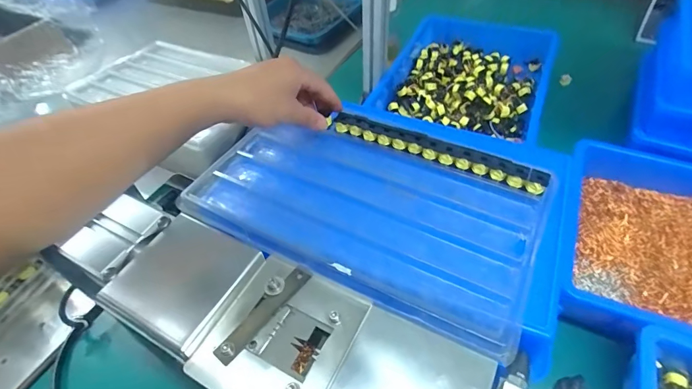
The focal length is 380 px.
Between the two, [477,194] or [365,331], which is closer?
[365,331]

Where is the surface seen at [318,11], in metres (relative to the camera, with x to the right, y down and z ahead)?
(-0.066, -0.442, 0.913)

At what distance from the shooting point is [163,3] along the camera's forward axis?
3.341 feet

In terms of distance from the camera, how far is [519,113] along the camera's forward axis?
0.594 m

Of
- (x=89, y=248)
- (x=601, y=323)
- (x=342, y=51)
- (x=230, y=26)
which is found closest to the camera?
(x=89, y=248)

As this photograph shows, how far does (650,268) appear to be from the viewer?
1.325 feet

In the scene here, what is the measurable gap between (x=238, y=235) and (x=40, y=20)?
2.823ft

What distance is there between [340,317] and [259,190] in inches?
6.33

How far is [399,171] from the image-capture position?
40.1 cm

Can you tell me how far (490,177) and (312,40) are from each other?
1.933ft

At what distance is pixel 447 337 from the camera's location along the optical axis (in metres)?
0.274

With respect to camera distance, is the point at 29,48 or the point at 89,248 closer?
the point at 89,248

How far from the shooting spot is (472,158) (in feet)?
1.247

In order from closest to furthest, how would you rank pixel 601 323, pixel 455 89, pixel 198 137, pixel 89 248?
pixel 89 248 → pixel 601 323 → pixel 198 137 → pixel 455 89

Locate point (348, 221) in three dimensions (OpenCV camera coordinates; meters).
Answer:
(0.003, 0.025, 0.361)

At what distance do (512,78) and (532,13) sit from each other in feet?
1.431

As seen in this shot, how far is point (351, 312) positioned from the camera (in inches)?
11.76

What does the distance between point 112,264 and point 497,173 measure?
36.0 cm

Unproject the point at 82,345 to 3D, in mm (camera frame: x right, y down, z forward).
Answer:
(-290, 166, 415)

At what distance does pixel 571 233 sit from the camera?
39.2cm

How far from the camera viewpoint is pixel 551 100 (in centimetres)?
97.3

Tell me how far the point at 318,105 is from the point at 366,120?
0.060 m

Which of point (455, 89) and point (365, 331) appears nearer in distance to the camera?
point (365, 331)
